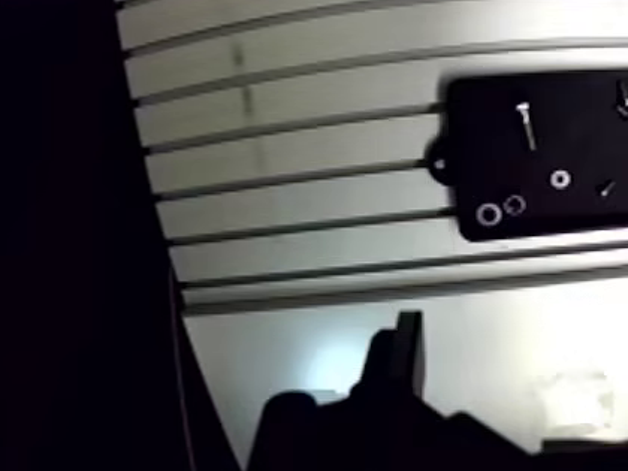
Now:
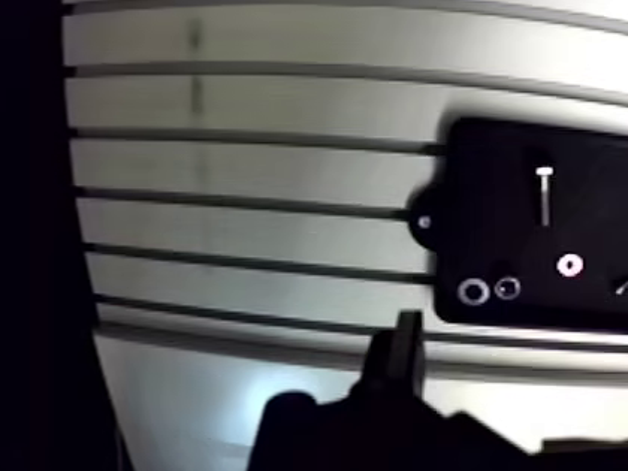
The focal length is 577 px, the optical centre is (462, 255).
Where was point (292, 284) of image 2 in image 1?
[345, 237]
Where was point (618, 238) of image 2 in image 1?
[594, 151]
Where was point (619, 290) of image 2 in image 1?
[604, 193]
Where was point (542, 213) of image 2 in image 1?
[528, 140]
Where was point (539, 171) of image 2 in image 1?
[518, 107]
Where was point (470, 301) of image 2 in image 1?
[487, 222]
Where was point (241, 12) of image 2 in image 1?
[271, 31]
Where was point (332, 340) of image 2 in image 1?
[385, 278]
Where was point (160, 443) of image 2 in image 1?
[249, 405]
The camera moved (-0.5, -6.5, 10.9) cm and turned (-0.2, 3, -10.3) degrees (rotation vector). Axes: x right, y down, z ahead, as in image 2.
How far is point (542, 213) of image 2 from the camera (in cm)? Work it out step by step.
In image 1: (528, 140)
Lens distortion: small
With the camera's turn undone = (528, 140) rotated by (0.2, -3, 10.3) degrees = (517, 149)
Parallax in y = 149 − 213 = -64 px
Pixels from centre = 149 − 255 = -106 px
Depth = (focal length × move down − pixels from centre × move ahead) / parallax = (577 × (-6.5) − (-106) × 10.9) / (-64) = (-3750.5 − (-1155.4)) / (-64) = -2595.1 / (-64) = 40.5 cm
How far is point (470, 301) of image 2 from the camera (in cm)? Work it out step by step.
In image 1: (487, 222)
Lens distortion: small
With the camera's turn undone = (487, 222) rotated by (0.2, -3, 10.3) degrees = (463, 222)
Parallax in y = 222 − 301 = -79 px
Pixels from centre = 222 − 255 = -33 px
Depth = (focal length × move down − pixels from centre × move ahead) / parallax = (577 × (-6.5) − (-33) × 10.9) / (-79) = (-3750.5 − (-359.7)) / (-79) = -3390.8 / (-79) = 42.9 cm
